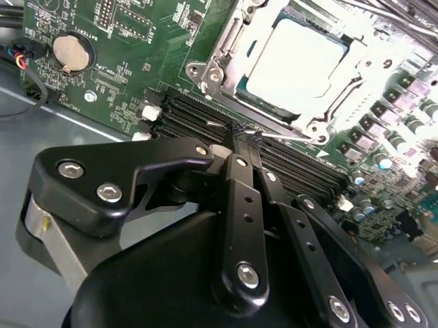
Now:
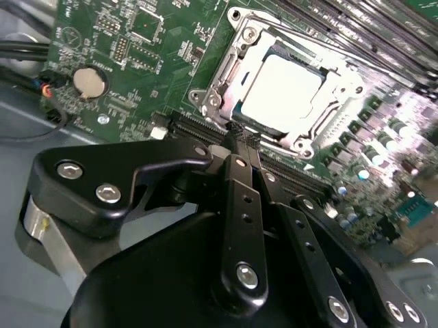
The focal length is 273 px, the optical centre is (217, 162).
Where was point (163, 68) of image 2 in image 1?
[156, 36]
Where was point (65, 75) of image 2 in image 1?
[44, 44]
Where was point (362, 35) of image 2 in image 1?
out of view
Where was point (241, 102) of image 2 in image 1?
[246, 77]
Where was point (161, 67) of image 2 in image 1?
[153, 36]
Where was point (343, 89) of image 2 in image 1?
[368, 63]
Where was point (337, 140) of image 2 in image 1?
[357, 124]
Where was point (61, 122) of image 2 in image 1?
[41, 99]
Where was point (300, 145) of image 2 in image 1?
[314, 128]
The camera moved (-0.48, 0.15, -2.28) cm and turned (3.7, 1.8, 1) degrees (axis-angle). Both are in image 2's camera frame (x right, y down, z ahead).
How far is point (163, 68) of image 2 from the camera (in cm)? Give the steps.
In image 1: (156, 36)
Lens distortion: small
Without the rotation = (156, 36) rotated by (-3.7, -1.8, -1) degrees = (147, 57)
Disparity in x = 147 - 163 = -16 px
Pixels from centre = 147 - 217 = -70 px
Depth = (focal length * move right - pixels from centre * move ahead) / disparity = (273 * (-0.48) - (-70) * (-2.28)) / (-16) = (-131.04 - 159.6) / (-16) = -290.64 / (-16) = 18.2 cm
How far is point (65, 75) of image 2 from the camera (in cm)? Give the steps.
In image 1: (44, 44)
Lens distortion: small
Without the rotation = (44, 44) rotated by (-3.7, -1.8, -1) degrees = (34, 65)
Disparity in x = 34 - 65 = -31 px
Pixels from centre = 34 - 217 = -183 px
Depth = (focal length * move right - pixels from centre * move ahead) / disparity = (273 * (-0.48) - (-183) * (-2.28)) / (-31) = (-131.04 - 417.24) / (-31) = -548.28 / (-31) = 17.7 cm
